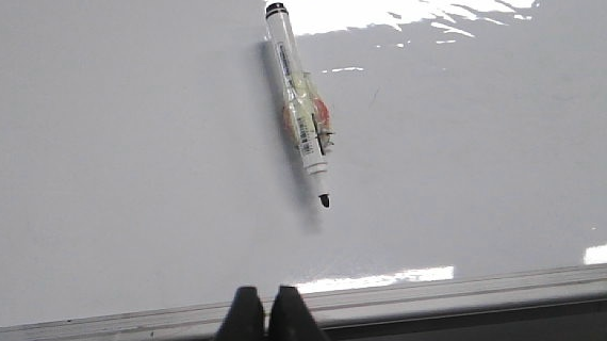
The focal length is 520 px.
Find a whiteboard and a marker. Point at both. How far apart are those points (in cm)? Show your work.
Whiteboard: at (113, 172), depth: about 33.1 cm
Marker: at (307, 116), depth: about 32.1 cm
Difference in the image plane: about 12.6 cm
Depth difference = 33.1 - 32.1 = 1.0 cm
Straight-line distance = sqrt(difference in the image plane^2 + depth difference^2) = sqrt(12.6^2 + 1.0^2) = 12.6 cm
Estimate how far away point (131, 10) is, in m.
0.362
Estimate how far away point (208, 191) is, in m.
0.331
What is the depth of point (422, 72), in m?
0.361
